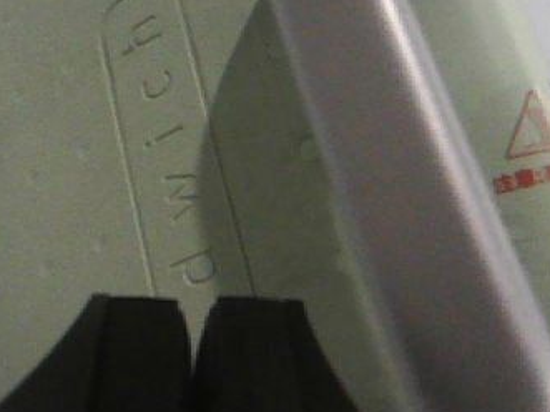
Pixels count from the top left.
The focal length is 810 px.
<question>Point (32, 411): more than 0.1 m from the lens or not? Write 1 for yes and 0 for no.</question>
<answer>0</answer>
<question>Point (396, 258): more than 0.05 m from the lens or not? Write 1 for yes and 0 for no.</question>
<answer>1</answer>
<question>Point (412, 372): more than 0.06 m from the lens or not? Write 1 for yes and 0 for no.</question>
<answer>1</answer>
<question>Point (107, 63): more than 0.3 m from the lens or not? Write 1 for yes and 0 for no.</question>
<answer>0</answer>
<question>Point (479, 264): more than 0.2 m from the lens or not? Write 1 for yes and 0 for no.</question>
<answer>0</answer>
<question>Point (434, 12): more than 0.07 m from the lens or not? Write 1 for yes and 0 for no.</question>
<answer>1</answer>
